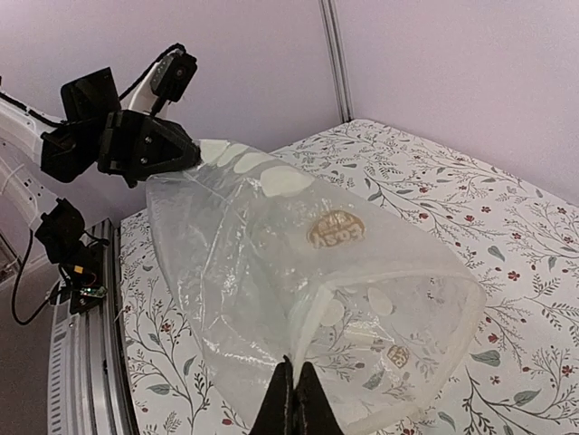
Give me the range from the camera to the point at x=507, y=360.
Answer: About 0.237 meters
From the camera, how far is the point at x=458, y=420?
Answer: About 0.209 meters
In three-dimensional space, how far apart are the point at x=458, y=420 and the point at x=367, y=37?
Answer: About 0.781 meters
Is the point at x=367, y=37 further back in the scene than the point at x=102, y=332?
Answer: Yes
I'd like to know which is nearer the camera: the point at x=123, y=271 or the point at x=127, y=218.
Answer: The point at x=123, y=271
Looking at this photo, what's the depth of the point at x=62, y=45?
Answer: About 0.460 meters
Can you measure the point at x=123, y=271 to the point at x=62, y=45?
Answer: About 0.496 meters
